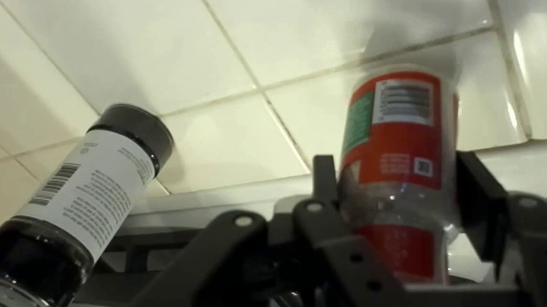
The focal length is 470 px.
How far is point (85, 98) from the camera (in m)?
0.275
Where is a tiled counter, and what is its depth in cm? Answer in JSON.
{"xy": [206, 76], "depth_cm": 23.8}
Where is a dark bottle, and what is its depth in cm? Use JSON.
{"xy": [68, 203], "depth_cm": 21.8}
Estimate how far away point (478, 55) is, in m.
0.192
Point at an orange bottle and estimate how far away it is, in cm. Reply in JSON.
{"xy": [395, 146], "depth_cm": 14.6}
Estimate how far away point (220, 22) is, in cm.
21.4
